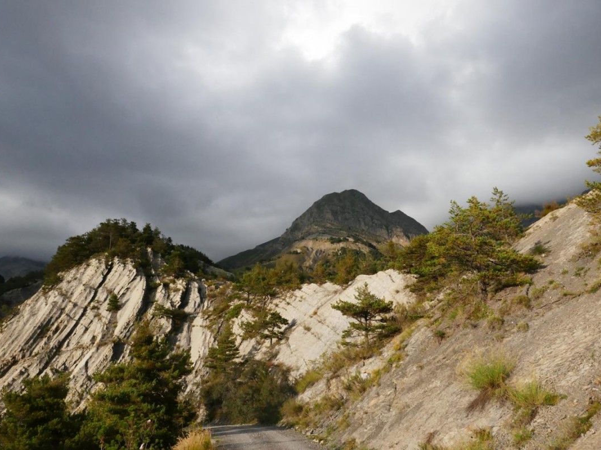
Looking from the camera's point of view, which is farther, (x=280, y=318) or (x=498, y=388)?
(x=280, y=318)

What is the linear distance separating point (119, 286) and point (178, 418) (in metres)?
50.1

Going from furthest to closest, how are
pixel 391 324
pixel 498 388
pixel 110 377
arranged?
pixel 391 324 → pixel 110 377 → pixel 498 388

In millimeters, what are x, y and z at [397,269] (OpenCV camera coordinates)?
(10598, 4872, 33006)

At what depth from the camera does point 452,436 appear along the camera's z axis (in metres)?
8.38

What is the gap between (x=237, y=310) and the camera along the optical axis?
49.4 m

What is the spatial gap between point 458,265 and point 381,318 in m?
10.1

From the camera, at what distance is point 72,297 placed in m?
55.1

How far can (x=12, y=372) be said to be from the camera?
4589cm

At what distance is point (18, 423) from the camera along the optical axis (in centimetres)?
1209

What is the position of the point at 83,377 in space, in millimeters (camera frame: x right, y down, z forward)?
(-32732, 22991, 44648)

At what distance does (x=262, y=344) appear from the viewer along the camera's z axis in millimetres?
43254

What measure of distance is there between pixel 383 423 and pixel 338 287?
3361cm

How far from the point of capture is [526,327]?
11133 mm

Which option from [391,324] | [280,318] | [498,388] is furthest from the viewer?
[280,318]

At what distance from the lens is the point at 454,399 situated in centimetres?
997

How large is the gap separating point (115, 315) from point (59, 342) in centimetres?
875

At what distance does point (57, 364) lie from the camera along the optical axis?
153 feet

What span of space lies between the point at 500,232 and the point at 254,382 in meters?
30.0

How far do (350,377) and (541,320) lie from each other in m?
12.3

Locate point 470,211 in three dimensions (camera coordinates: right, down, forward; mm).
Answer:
(8788, -692, 15791)

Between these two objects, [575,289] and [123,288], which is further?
[123,288]

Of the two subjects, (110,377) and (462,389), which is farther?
(110,377)
